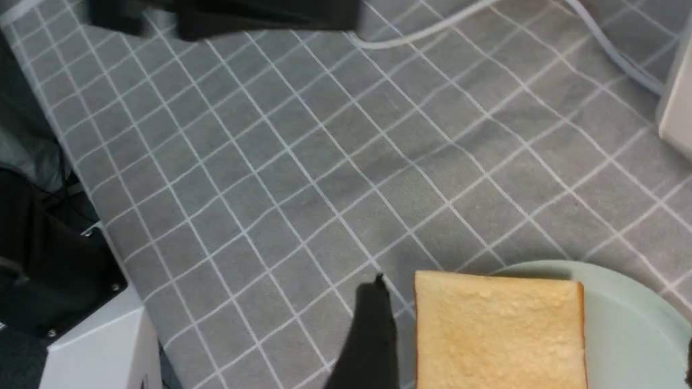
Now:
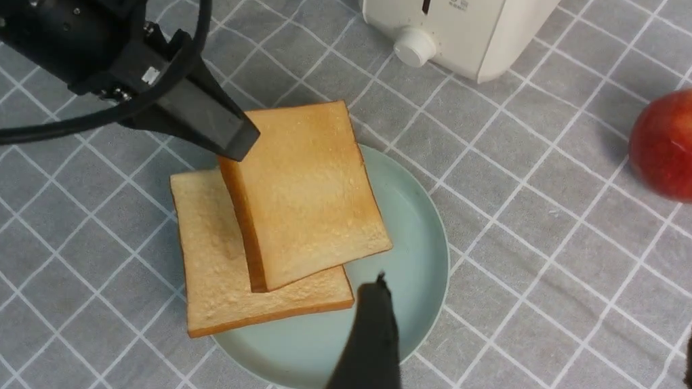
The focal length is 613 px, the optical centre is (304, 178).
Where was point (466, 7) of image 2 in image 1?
out of view
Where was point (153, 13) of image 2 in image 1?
[418, 95]
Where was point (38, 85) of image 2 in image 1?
[306, 151]
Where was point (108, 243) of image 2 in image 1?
[344, 319]
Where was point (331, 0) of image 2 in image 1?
[618, 104]
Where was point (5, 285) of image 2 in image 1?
[249, 335]
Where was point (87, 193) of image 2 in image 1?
[332, 265]
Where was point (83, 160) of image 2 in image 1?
[334, 232]
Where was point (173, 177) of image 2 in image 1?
[418, 273]
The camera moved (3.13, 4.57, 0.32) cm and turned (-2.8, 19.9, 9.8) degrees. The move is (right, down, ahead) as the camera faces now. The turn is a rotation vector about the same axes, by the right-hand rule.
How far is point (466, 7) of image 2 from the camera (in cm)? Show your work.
Same point in image 1: out of view, so can't triangulate
Depth by eye ≈ 41.8 cm
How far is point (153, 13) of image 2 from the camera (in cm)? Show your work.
Same point in image 1: (418, 95)
Lens distortion: small
Corrected for the turn = (418, 95) rotated by (2.8, -19.9, -9.8) degrees = (185, 64)
Disparity in y = 64 - 13 = 51 px
Pixels from centre = 64 - 178 = -114 px
Depth = (focal length × move down - pixels from centre × move ahead) / disparity = (613 × 4.57 - (-114) × 0.32) / 51 = (2801.41 - (-36.48)) / 51 = 2837.89 / 51 = 55.6 cm
